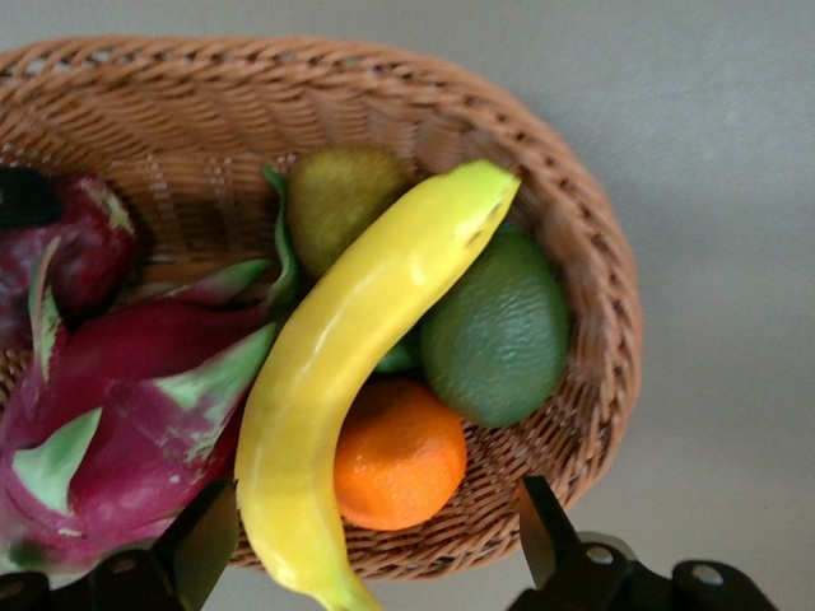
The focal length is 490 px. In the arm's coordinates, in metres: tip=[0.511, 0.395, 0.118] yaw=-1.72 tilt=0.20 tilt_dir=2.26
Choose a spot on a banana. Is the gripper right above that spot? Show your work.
Banana: pixel (350, 382)
Spot straight below the gripper: (404, 401)
Gap right in the picture ~ -0.017 m
Gap up in the picture ~ 0.022 m
Picture right, in the arm's axes = (cos(yaw), sin(yaw)) = (cos(-1.72), sin(-1.72)) = (-0.149, -0.989)
Picture up, in the arm's axes = (-sin(yaw), cos(yaw)) = (0.989, -0.149)
Move = gap right * picture right + gap up * picture up = -0.017 * (-0.149, -0.989) + 0.022 * (0.989, -0.149) = (0.024, 0.014) m
Goal = tip + move = (0.511, 0.395) + (0.024, 0.014) = (0.535, 0.409) m
Distance to move = sqrt(0.024**2 + 0.014**2) = 0.028 m
Lined up (within 0.02 m)? 0.028 >= 0.02, so no
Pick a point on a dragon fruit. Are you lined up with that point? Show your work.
Dragon fruit: pixel (127, 409)
Spot straight below the gripper: (404, 401)
Gap right in the picture ~ -0.105 m
Gap up in the picture ~ 0.012 m
Picture right, in the arm's axes = (cos(yaw), sin(yaw)) = (cos(-1.72), sin(-1.72)) = (-0.149, -0.989)
Picture up, in the arm's axes = (-sin(yaw), cos(yaw)) = (0.989, -0.149)
Move = gap right * picture right + gap up * picture up = -0.105 * (-0.149, -0.989) + 0.012 * (0.989, -0.149) = (0.028, 0.102) m
Goal = tip + move = (0.511, 0.395) + (0.028, 0.102) = (0.539, 0.497) m
Distance to move = sqrt(0.028**2 + 0.102**2) = 0.106 m
Lined up (within 0.02 m)? 0.106 >= 0.02, so no
